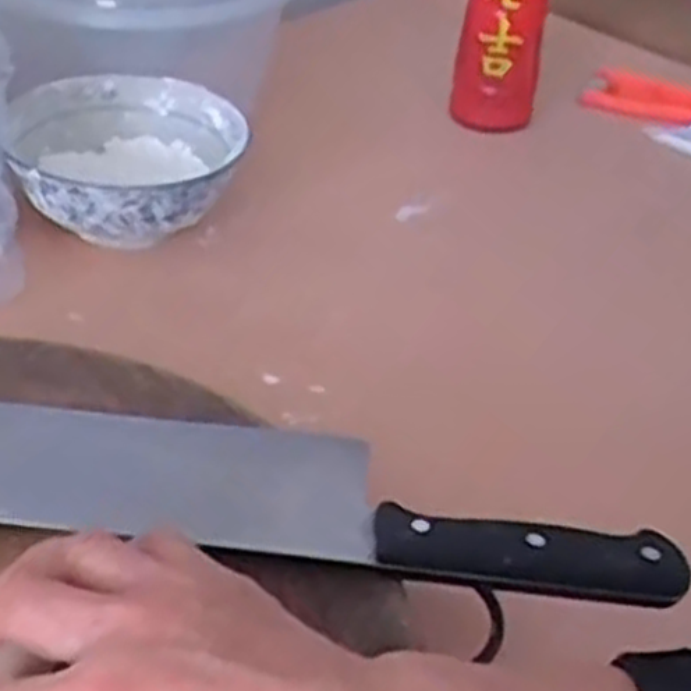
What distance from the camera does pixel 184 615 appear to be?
0.959 ft

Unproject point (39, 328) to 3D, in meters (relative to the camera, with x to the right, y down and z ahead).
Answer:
(-0.164, -0.009, 0.576)

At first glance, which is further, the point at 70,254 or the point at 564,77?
the point at 564,77

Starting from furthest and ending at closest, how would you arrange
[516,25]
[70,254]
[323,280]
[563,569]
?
1. [323,280]
2. [516,25]
3. [70,254]
4. [563,569]

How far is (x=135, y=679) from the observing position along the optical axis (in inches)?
10.78

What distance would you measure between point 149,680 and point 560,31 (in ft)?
2.722

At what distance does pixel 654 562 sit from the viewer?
0.401 m

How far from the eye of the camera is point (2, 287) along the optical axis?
57.7 cm

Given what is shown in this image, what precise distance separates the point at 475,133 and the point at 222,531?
0.526 metres

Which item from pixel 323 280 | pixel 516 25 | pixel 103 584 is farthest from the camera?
pixel 323 280

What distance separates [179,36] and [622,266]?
1.552 feet

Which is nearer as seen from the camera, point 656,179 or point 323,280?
point 656,179

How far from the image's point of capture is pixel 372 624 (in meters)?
0.383

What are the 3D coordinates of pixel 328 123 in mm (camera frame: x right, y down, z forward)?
(-16, -197, 969)

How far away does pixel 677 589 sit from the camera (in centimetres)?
39.8

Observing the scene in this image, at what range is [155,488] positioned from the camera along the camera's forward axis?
0.413 meters

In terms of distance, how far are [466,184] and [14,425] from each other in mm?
563

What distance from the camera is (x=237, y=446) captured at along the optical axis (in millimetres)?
438

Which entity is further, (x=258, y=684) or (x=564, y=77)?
(x=564, y=77)

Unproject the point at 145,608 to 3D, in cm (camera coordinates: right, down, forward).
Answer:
(-5.4, 7.1, 29.2)

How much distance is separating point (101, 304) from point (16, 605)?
31.3cm

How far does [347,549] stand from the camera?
0.393 metres

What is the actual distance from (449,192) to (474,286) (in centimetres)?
15.9
